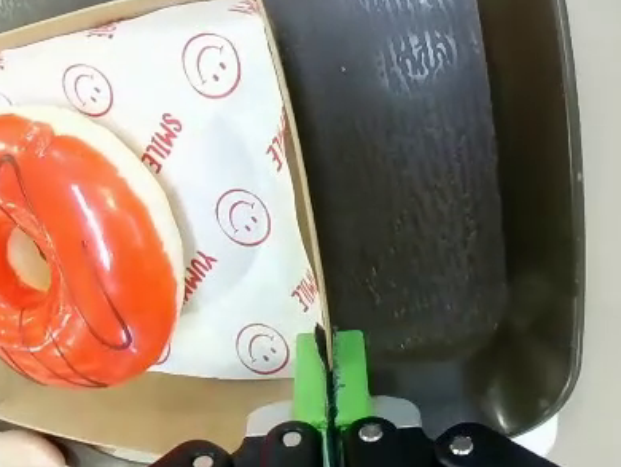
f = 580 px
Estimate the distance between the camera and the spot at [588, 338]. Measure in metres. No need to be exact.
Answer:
0.45 m.
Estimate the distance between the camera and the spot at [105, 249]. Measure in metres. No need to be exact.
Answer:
0.14 m.
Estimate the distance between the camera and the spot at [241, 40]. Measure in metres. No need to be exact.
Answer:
0.14 m.
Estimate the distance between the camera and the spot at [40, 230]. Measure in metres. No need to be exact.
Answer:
0.15 m.
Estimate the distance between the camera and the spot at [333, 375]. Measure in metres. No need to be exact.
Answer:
0.13 m.
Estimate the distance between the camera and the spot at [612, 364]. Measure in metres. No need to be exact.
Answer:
0.45 m.
